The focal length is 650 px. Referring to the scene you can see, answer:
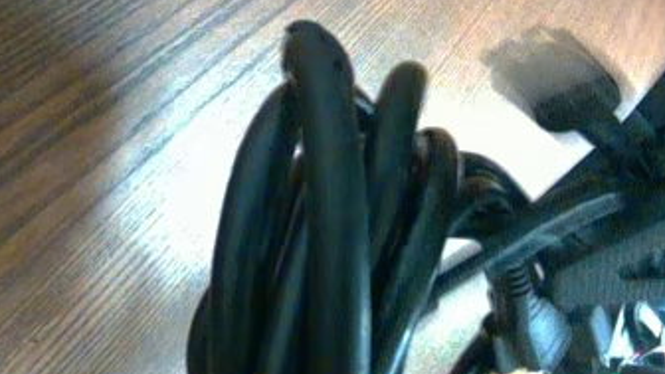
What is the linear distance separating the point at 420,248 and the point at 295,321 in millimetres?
27

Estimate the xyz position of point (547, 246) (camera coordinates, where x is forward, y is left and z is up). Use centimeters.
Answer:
(14.2, -4.7, -1.3)

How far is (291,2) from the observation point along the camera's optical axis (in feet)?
0.811

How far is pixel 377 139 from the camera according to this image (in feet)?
0.303

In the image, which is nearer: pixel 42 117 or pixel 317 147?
pixel 317 147

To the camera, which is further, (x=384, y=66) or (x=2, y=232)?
(x=384, y=66)

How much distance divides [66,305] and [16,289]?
0.048 feet

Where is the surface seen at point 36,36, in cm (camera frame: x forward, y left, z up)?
(16.9, 7.9, 4.0)

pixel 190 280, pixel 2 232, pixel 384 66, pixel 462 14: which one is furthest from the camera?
pixel 462 14

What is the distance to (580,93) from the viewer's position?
127 millimetres

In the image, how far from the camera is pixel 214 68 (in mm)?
217

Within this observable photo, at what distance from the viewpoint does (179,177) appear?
0.664 ft

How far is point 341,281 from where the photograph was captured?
2.77 inches

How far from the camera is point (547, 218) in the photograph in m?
0.138

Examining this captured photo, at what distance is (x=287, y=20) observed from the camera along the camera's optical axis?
0.246 m

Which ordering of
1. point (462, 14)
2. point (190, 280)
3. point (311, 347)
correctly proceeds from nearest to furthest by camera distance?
point (311, 347) < point (190, 280) < point (462, 14)

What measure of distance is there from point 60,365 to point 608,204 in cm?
14.3

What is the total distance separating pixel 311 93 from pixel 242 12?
15.7cm

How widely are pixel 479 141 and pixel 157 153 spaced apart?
21.4cm

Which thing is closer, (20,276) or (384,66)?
(20,276)

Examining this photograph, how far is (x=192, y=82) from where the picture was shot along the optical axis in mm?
209

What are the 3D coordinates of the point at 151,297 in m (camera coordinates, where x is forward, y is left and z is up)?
(0.192, 0.055, -0.034)
